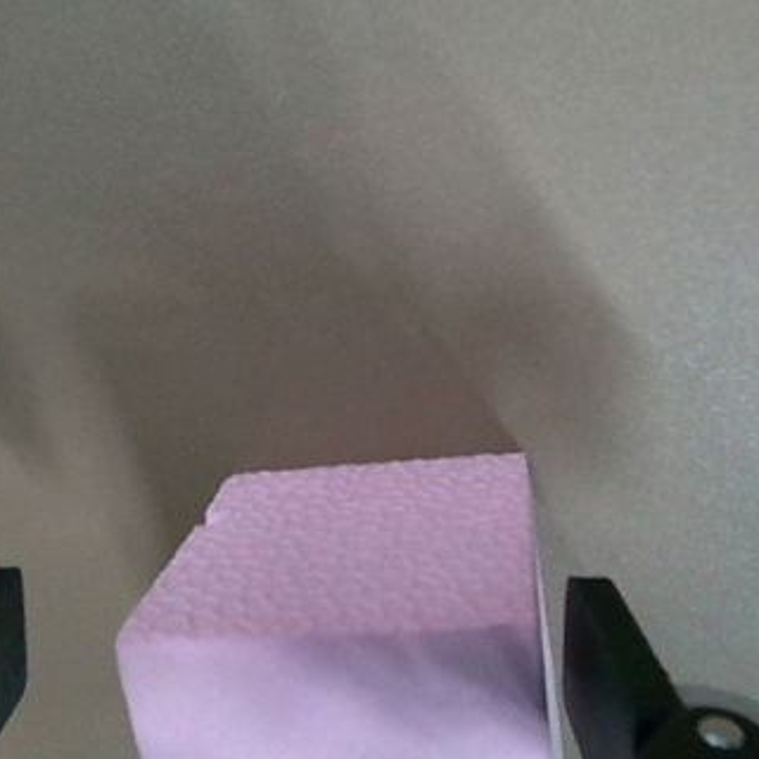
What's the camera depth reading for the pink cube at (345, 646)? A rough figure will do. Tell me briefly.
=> It's 5 inches away.
